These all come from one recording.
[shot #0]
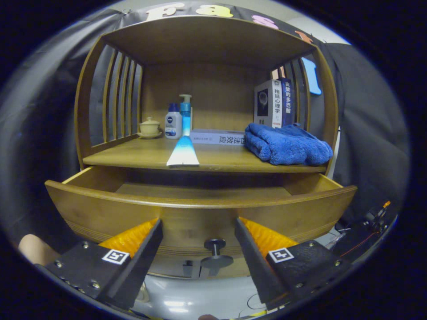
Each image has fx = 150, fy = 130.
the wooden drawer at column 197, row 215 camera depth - 135 mm.
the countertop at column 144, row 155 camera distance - 262 mm.
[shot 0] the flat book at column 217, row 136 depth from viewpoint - 403 mm.
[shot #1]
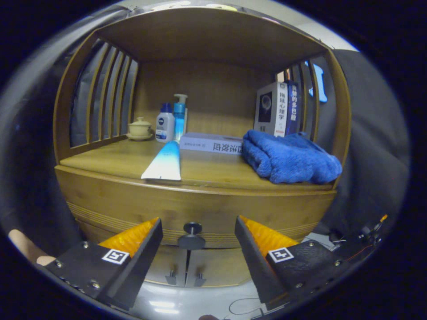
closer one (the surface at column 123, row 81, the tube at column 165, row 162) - The tube at column 165, row 162.
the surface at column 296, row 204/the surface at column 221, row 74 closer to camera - The surface at column 296, row 204.
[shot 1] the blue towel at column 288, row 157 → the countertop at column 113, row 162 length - 285 mm.
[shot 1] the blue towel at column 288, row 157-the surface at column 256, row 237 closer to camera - The surface at column 256, row 237.
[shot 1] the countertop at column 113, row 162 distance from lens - 211 mm.
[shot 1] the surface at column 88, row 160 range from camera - 199 mm.
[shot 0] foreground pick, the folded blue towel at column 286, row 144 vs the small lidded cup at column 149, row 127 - The folded blue towel.
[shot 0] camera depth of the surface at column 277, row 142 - 241 mm.
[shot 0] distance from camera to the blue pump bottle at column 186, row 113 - 460 mm.
